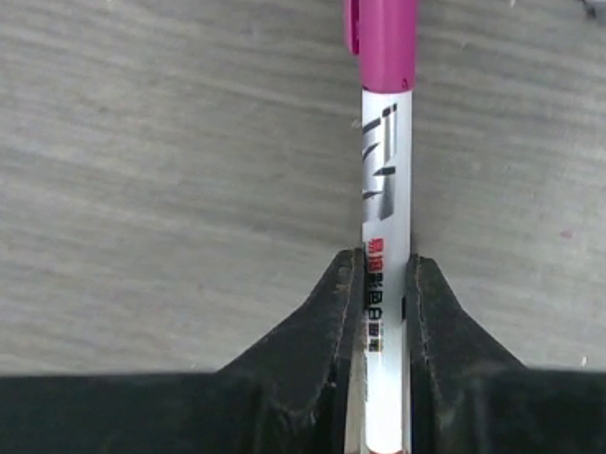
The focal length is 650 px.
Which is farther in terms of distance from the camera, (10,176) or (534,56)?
(10,176)

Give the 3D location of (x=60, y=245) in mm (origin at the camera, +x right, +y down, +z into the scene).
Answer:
(-59, 4, 168)

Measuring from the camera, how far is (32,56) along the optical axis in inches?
5.80

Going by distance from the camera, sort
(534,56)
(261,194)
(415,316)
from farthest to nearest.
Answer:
(261,194), (534,56), (415,316)

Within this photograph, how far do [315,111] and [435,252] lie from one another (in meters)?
0.045

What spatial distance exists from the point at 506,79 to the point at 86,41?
0.092 meters

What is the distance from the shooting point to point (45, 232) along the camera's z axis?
0.547ft

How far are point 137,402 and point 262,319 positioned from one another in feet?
0.446

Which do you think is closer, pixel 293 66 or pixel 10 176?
pixel 293 66

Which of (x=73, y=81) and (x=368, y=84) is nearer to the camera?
(x=368, y=84)

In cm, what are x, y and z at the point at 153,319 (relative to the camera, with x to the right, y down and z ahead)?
(-3.8, 2.4, 17.4)

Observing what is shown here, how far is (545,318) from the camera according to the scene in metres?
0.160

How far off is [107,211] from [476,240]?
0.089 metres

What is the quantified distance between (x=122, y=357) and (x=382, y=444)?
2.86 inches

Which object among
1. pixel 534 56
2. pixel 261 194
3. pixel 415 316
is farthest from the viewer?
pixel 261 194

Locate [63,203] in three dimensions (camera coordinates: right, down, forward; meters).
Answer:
(-0.057, -0.006, 0.163)

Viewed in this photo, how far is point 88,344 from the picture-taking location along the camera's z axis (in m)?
0.180

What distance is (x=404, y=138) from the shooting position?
12.7cm

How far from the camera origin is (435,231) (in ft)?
0.503

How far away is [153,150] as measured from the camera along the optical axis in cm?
15.4

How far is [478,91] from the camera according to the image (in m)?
0.137

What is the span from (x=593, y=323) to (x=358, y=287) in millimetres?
70

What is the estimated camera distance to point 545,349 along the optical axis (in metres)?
0.164
